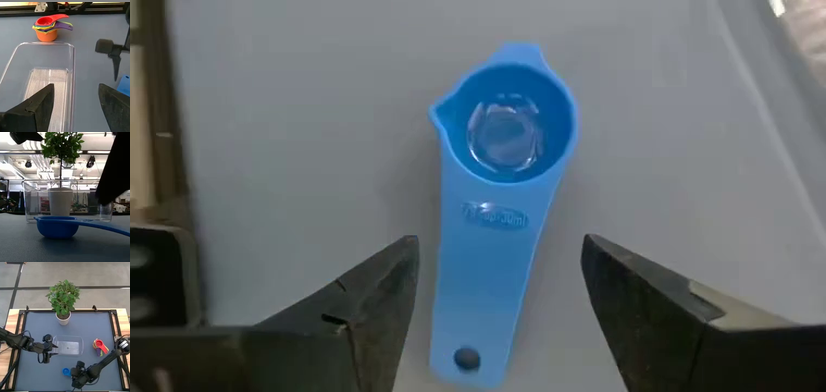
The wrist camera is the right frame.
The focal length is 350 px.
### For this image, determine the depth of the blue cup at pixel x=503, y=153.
The depth is 14 centimetres.

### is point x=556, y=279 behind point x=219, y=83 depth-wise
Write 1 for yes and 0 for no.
0

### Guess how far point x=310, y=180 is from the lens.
Around 17 centimetres.

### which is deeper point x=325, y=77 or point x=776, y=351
Point x=325, y=77 is further away.

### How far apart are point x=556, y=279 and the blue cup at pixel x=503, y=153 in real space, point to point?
approx 6 centimetres

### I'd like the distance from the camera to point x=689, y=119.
About 16 centimetres.

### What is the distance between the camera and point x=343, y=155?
The camera is 17 centimetres from point x=343, y=155.

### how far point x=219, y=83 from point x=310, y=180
About 7 centimetres.

